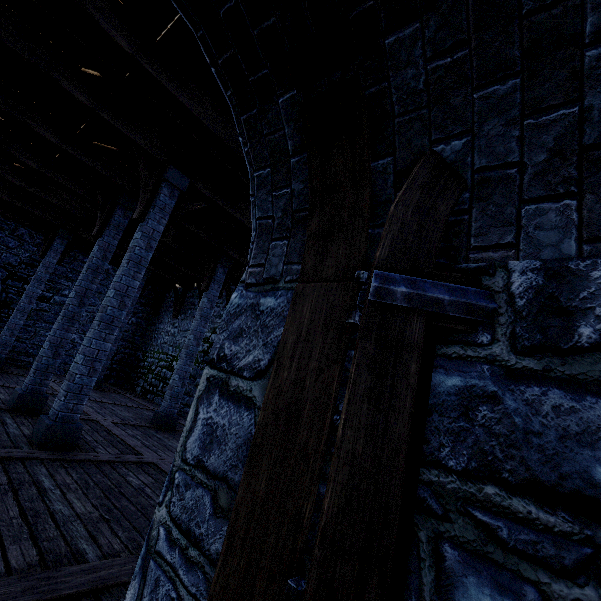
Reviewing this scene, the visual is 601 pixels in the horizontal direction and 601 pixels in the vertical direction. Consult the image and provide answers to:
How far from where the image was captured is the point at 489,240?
4.05 feet

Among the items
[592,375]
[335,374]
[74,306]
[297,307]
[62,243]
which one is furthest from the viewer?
[62,243]

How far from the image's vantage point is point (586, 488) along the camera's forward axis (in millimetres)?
849

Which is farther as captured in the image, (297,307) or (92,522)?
(92,522)

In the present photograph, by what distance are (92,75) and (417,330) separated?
703 cm

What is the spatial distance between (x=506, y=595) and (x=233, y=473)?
1.13 metres

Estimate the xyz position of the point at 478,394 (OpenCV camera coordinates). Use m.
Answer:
(0.59, 0.31, 1.07)

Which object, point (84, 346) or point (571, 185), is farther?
point (84, 346)

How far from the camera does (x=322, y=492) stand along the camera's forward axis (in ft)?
4.17

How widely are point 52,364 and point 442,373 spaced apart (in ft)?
27.8

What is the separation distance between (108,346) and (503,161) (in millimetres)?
6285

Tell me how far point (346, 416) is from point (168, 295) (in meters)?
18.1

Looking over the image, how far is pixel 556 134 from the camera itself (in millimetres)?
1146

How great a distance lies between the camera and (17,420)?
6021 millimetres

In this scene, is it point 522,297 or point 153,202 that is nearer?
point 522,297

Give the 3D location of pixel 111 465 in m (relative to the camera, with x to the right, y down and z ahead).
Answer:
(-3.00, 2.61, 5.10)

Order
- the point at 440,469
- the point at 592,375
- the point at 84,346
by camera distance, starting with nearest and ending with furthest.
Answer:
the point at 592,375 → the point at 440,469 → the point at 84,346

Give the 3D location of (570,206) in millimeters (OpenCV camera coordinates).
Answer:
(925, -324, 1098)

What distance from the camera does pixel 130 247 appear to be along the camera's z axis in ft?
20.1

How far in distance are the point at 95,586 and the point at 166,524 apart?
143cm

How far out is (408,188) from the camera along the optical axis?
4.50 ft

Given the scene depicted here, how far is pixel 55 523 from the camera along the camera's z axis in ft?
10.3

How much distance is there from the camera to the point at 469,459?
1.02 meters
